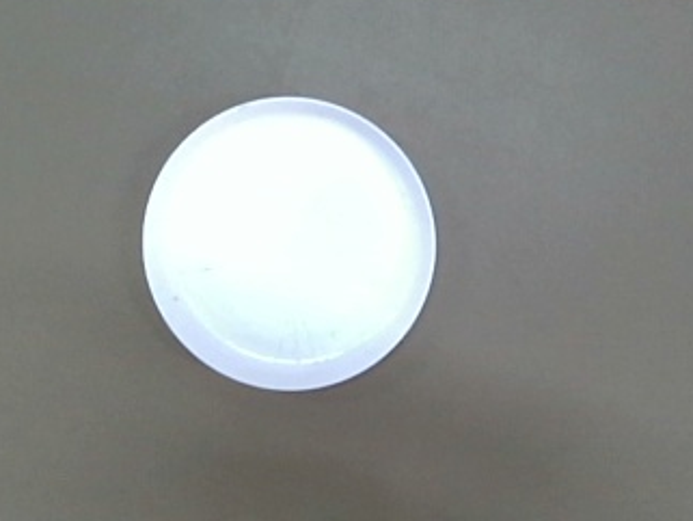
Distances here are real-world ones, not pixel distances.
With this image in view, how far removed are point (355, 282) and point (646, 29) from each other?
0.245 meters

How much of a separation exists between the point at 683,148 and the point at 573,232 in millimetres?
88

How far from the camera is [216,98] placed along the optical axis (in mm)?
543

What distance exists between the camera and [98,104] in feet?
1.792

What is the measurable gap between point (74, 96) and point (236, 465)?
266 mm

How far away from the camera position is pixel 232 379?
55.9cm

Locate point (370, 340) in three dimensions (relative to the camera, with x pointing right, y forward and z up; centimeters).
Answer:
(1.6, 54.3, -5.2)

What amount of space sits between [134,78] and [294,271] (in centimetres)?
16.1

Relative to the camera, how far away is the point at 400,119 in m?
0.539

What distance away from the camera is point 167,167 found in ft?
1.741

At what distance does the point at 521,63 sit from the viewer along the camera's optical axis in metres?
0.532

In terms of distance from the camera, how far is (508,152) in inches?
21.17

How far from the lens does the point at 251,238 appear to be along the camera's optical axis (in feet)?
1.791

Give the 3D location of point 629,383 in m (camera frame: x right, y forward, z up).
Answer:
(0.188, 0.547, -0.082)

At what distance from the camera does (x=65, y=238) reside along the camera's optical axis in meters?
0.555

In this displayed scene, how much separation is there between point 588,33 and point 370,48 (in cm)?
13.9

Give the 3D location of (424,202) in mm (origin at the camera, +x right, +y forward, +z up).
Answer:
(49, 527, 36)

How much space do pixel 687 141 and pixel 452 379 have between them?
0.216 metres
